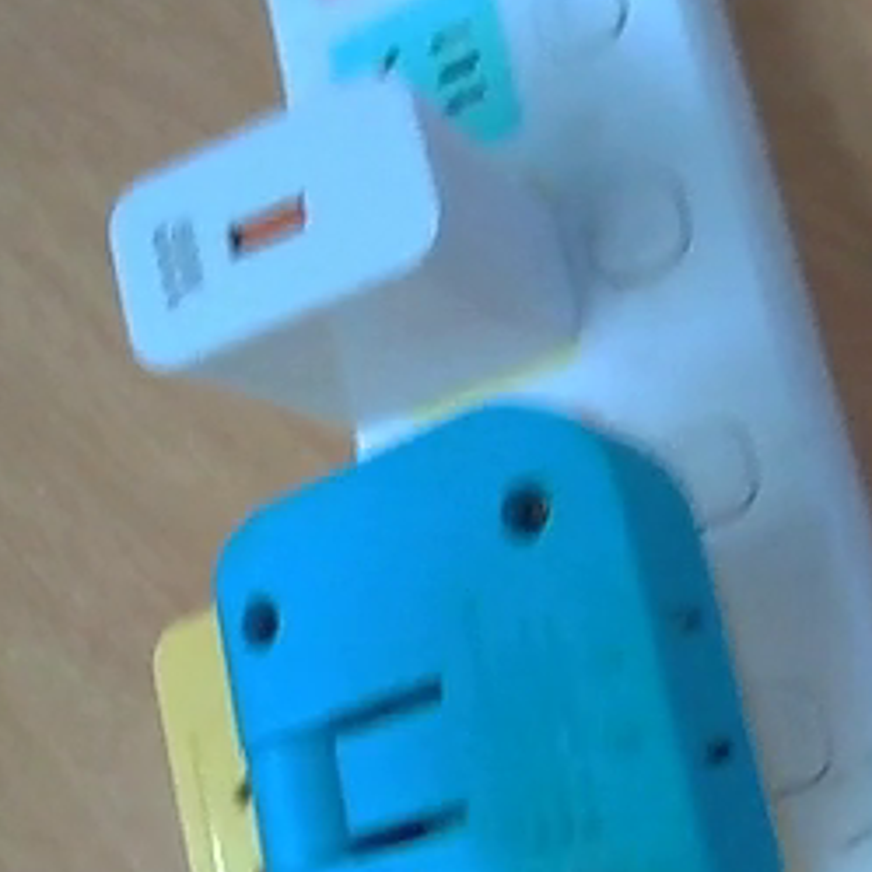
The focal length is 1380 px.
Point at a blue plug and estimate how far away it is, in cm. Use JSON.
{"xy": [523, 866], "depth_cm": 12.8}
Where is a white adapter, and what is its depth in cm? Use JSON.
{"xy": [344, 264], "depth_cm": 18.1}
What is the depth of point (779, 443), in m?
0.206
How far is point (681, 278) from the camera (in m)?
0.215
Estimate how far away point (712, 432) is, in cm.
21.0
